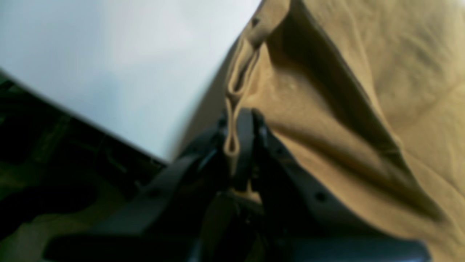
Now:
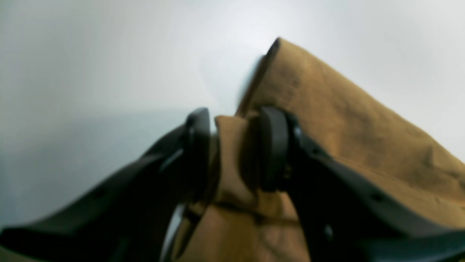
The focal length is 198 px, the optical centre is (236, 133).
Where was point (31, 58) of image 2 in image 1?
out of view
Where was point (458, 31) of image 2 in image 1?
out of view
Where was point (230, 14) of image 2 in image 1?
out of view
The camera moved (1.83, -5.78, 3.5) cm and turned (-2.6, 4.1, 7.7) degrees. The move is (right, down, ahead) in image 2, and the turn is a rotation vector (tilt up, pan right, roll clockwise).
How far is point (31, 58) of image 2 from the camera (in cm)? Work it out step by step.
Same point in image 1: out of view, so can't triangulate
Estimated depth: about 10.5 cm
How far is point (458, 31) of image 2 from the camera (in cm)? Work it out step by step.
Same point in image 1: out of view, so can't triangulate
Estimated depth: about 17.8 cm
